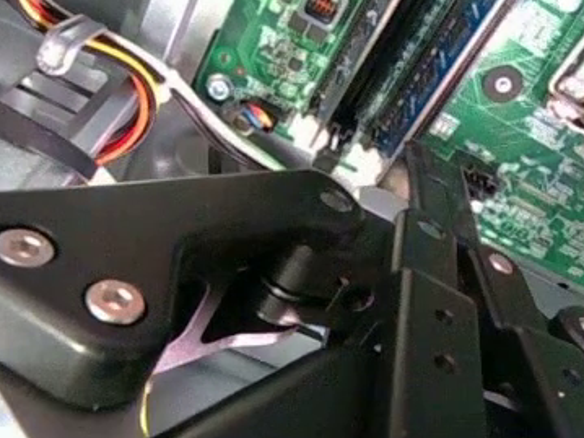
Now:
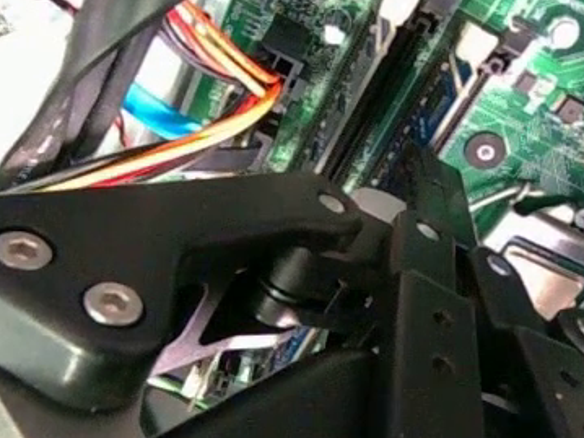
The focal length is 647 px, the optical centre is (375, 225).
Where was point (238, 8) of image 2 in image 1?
out of view
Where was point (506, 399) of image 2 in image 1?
on the gripper
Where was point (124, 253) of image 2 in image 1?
on the gripper
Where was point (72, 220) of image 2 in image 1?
on the gripper
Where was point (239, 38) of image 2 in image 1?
out of view
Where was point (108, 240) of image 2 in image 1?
on the gripper
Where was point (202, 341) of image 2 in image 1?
on the gripper
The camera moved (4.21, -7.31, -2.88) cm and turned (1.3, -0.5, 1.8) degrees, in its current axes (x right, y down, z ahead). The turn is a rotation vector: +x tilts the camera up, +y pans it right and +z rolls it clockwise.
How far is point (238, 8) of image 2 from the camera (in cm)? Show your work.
In image 1: out of view, so can't triangulate
Depth by eye ≈ 16.3 cm
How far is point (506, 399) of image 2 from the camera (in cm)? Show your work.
In image 1: it moves with the camera, so can't triangulate
Depth by eye ≈ 9.7 cm
